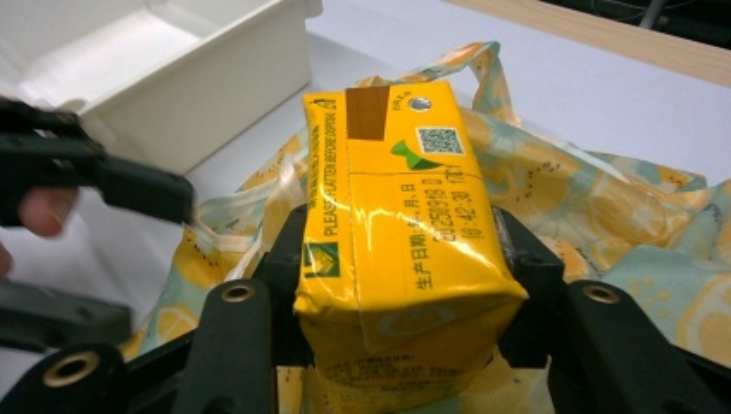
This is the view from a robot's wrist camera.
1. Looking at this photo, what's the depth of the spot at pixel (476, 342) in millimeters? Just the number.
75
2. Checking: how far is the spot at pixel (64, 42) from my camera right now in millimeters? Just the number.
398
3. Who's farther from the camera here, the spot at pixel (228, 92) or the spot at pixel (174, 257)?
spot at pixel (228, 92)
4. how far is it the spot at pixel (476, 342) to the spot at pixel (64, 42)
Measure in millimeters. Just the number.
513
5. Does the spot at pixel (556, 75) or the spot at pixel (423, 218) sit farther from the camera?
spot at pixel (556, 75)
